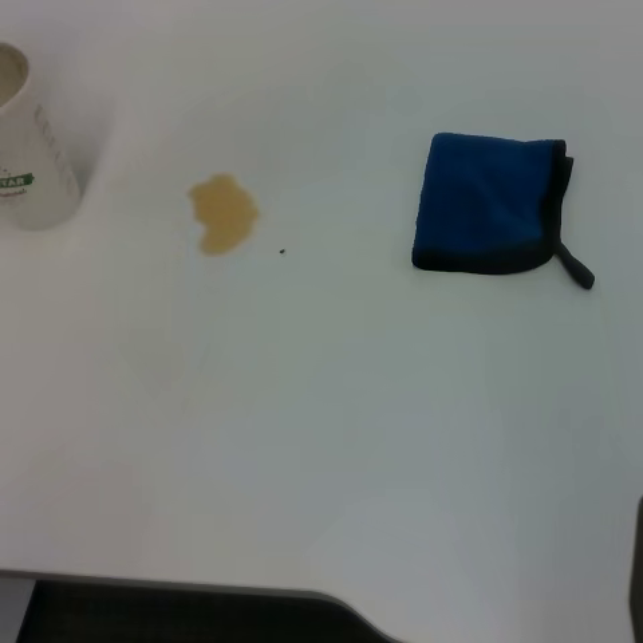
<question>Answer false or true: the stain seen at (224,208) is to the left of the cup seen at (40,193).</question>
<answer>False.</answer>
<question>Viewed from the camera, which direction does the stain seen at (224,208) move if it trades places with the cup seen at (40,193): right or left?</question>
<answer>Left.</answer>
